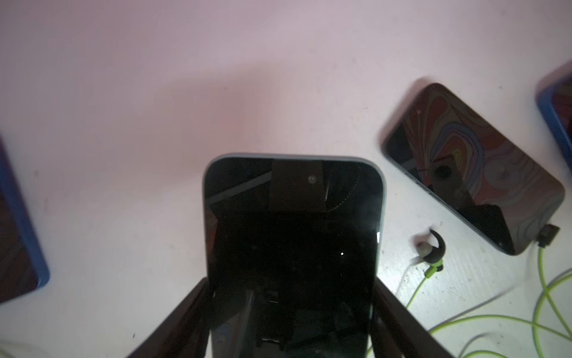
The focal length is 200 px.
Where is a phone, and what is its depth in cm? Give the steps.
Position in the image: (444, 144)
Edge pixels: (445, 205), (503, 135)
Apparent size = sqrt((503 - 445)**2 + (205 - 135)**2) = 91 px
Real size ~ 7.2 cm
Depth = focal length * real size / apparent size = 200 * 7.2 / 91 = 15.8 cm
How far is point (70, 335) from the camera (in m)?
0.187
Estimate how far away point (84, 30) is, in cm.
18.3
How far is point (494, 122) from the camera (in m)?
0.174
